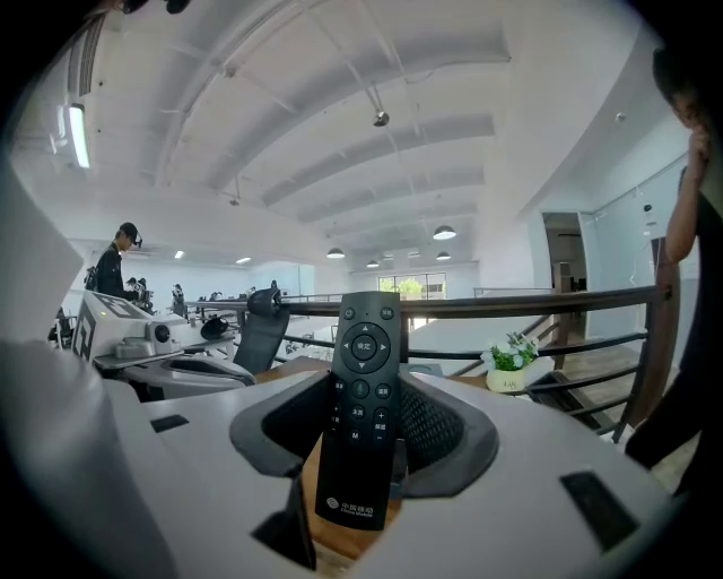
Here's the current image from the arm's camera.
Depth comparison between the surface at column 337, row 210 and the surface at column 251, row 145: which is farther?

the surface at column 337, row 210

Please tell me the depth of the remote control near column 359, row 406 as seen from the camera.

0.09 metres

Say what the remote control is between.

The two gripper jaws

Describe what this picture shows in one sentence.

A wide-angle view from a gripper shows its jaws around a black remote control, with a potted plant, railings and people in a bright white room with an arched ceiling.

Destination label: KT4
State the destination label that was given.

The destination label is KT4.

